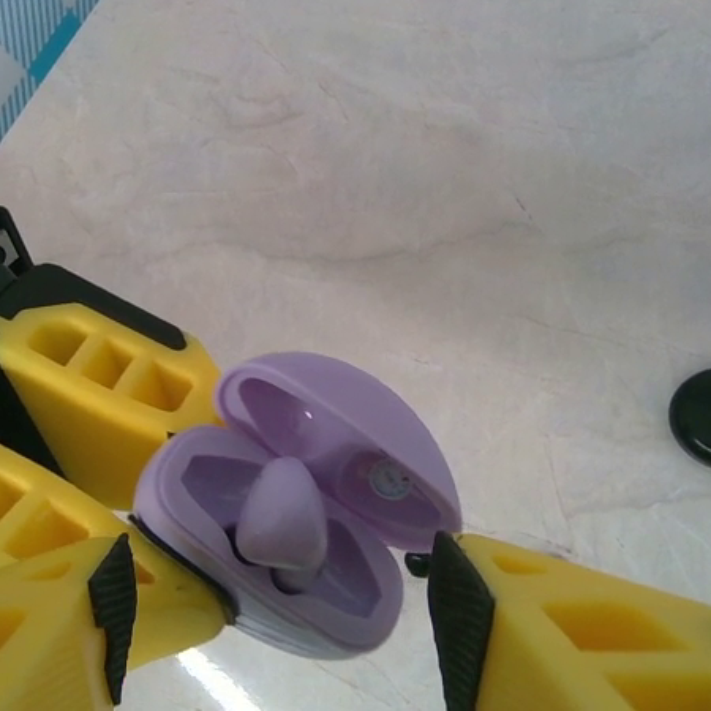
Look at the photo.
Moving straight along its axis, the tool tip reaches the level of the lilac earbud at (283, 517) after 0.005 m.
